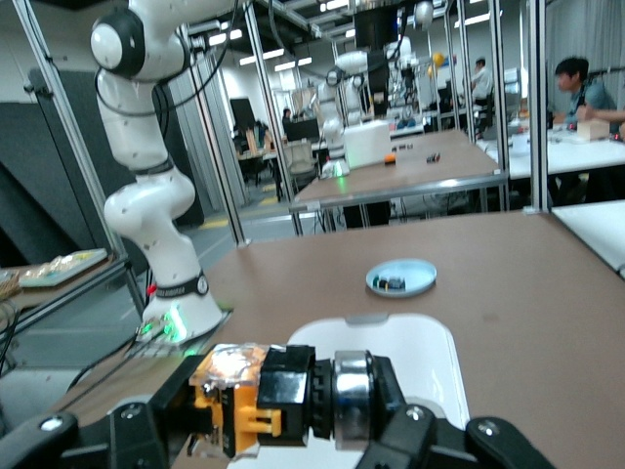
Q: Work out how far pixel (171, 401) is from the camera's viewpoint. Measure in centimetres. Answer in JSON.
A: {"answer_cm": 12.0}
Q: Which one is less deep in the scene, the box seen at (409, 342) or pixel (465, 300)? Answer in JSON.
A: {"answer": "box seen at (409, 342)"}
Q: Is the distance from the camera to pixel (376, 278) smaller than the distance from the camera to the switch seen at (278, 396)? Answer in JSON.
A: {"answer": false}
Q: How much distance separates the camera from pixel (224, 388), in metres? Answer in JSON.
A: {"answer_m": 0.126}
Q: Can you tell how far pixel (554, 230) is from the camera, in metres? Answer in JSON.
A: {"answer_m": 1.117}
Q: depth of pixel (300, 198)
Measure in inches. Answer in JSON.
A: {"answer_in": 91.4}
